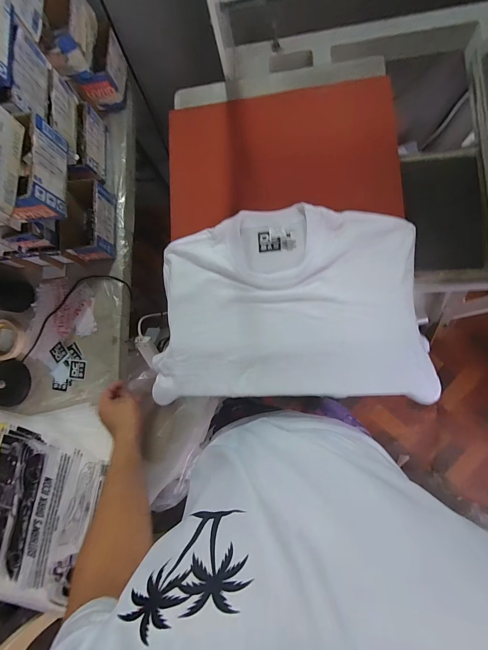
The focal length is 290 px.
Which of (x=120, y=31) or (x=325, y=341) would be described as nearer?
(x=325, y=341)

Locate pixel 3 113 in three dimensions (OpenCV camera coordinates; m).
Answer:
(-0.355, -0.313, 0.424)

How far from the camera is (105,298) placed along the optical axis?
0.680 meters

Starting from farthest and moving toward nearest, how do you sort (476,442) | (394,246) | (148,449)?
(476,442) → (148,449) → (394,246)

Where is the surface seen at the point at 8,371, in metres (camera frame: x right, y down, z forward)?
(-0.569, 0.113, 0.694)

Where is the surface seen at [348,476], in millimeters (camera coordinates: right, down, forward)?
(100, 145, 275)

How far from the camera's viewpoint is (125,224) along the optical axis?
715 millimetres

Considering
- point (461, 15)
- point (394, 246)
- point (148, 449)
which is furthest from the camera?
point (148, 449)

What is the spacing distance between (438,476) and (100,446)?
134.5 centimetres

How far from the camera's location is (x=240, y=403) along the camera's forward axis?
0.720 meters

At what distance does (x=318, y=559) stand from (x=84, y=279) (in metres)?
0.712

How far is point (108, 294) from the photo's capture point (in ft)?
2.224

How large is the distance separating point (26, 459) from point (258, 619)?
0.743 m

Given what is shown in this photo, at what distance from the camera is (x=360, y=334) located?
18.60 inches

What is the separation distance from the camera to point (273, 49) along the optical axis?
0.665m

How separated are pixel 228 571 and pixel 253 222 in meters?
0.455

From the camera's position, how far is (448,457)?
48.58 inches

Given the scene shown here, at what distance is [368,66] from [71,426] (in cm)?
96.0

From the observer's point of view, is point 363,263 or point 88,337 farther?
point 88,337

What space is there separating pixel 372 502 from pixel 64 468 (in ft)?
2.228

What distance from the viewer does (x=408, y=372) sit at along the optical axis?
1.520ft

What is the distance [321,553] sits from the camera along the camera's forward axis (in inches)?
7.64

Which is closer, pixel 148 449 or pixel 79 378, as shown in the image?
pixel 79 378
